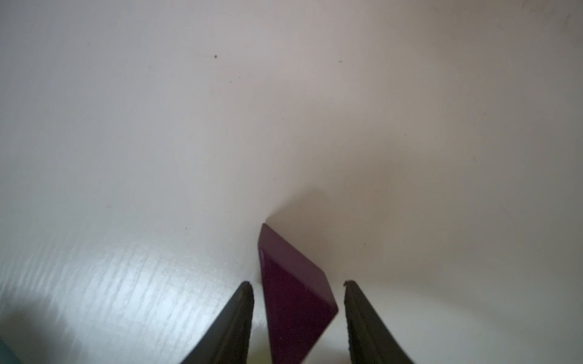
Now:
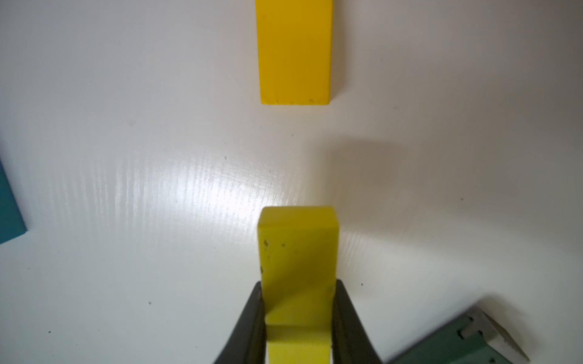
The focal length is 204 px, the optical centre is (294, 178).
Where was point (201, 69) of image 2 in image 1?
out of view
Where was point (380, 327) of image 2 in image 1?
out of view
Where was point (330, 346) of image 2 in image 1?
moved
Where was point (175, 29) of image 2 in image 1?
out of view
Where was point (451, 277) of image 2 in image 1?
out of view
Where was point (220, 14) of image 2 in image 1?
out of view
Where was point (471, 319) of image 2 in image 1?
out of view
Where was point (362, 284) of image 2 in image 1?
out of view
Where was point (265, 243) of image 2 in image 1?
moved
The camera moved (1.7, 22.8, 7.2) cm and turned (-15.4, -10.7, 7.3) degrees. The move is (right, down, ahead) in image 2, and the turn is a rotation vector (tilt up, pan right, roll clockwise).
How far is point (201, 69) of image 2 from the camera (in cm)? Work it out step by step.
In image 1: out of view, so can't triangulate
Estimated depth ≈ 9.6 cm
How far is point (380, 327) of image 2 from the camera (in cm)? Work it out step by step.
In image 1: out of view, so can't triangulate
Estimated depth ≈ 14.1 cm
